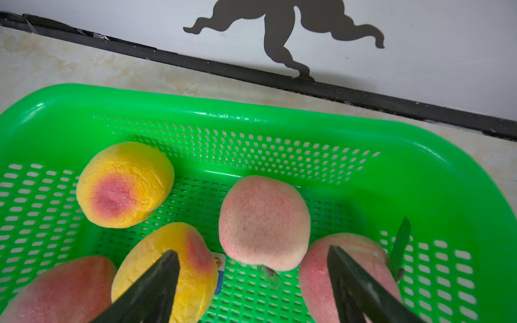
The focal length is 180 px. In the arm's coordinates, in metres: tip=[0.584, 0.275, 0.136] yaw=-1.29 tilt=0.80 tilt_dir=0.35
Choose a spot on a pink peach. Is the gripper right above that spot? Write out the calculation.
Pink peach: pixel (264, 223)
Going straight down, the gripper lands at: (257, 249)
Error right in the picture ≈ 0.005 m
Error up in the picture ≈ 0.017 m
Picture right, in the arm's axes = (cos(yaw), sin(yaw)) = (cos(-1.29), sin(-1.29)) = (0.277, -0.961)
Picture up, in the arm's axes = (-sin(yaw), cos(yaw)) = (0.961, 0.277)
Move = error right × picture right + error up × picture up = 0.005 × (0.277, -0.961) + 0.017 × (0.961, 0.277) = (0.018, 0.000) m
Target = tip + move = (0.584, 0.275) + (0.018, 0.000) = (0.602, 0.275) m
Length of the move = √(0.018² + 0.000²) = 0.018 m
Lined up (within 0.02 m)? 0.018 < 0.02, so yes
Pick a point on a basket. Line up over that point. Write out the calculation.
Basket: pixel (224, 112)
Going straight down, the gripper lands at: (257, 249)
Error right in the picture ≈ -0.022 m
Error up in the picture ≈ 0.089 m
Picture right, in the arm's axes = (cos(yaw), sin(yaw)) = (cos(-1.29), sin(-1.29)) = (0.277, -0.961)
Picture up, in the arm's axes = (-sin(yaw), cos(yaw)) = (0.961, 0.277)
Move = error right × picture right + error up × picture up = -0.022 × (0.277, -0.961) + 0.089 × (0.961, 0.277) = (0.079, 0.046) m
Target = tip + move = (0.584, 0.275) + (0.079, 0.046) = (0.663, 0.321) m
Length of the move = √(0.079² + 0.046²) = 0.091 m
Lined up before moving (within 0.02 m)? 0.091 ≥ 0.02, so no
